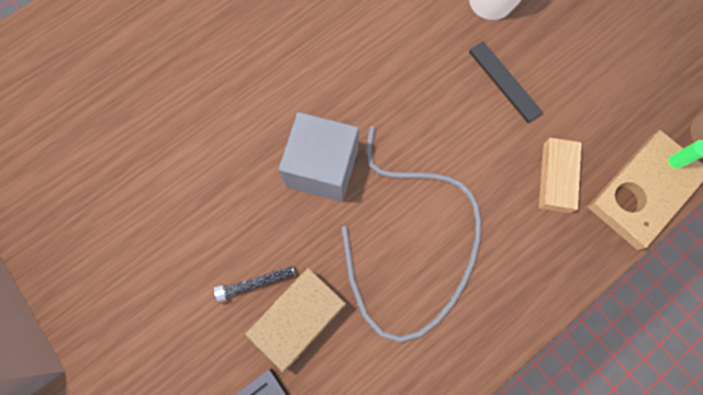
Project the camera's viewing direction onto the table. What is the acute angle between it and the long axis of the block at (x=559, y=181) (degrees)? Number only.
10

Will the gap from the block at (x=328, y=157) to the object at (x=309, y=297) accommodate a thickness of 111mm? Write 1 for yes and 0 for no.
0

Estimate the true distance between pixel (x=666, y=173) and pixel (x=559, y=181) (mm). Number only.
94

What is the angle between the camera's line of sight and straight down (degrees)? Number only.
15

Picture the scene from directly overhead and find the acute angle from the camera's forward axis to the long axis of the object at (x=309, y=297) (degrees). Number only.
44

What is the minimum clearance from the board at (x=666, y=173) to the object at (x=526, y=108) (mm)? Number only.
85

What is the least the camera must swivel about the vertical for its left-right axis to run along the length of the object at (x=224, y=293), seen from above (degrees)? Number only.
18

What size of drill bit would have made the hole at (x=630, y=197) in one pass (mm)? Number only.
27

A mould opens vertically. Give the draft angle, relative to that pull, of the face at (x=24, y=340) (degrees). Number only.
0

